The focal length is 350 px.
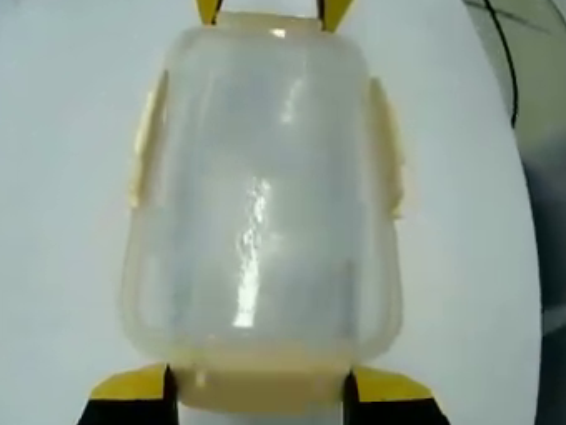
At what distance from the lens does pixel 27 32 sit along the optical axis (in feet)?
1.005

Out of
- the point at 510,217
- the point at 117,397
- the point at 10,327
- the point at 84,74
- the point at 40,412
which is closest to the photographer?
the point at 117,397

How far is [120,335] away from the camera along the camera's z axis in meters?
0.196

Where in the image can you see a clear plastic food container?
[260,194]

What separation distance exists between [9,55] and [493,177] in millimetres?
515

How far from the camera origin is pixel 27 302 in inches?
7.76

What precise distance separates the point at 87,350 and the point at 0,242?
4.64 inches

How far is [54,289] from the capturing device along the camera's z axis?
203mm

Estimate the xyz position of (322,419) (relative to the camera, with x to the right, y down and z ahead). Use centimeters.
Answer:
(2.5, 12.1, 18.2)

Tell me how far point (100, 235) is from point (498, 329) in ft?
0.930

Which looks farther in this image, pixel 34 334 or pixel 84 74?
pixel 84 74

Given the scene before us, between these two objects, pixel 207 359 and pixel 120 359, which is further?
pixel 120 359

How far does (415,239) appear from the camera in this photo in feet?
0.745

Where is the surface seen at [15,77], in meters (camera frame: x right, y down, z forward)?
(-0.283, -0.143, 0.277)

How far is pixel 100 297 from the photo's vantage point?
20.3 centimetres

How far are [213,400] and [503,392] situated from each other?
0.201m

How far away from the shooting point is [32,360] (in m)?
0.182

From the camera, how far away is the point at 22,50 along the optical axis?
29.3cm
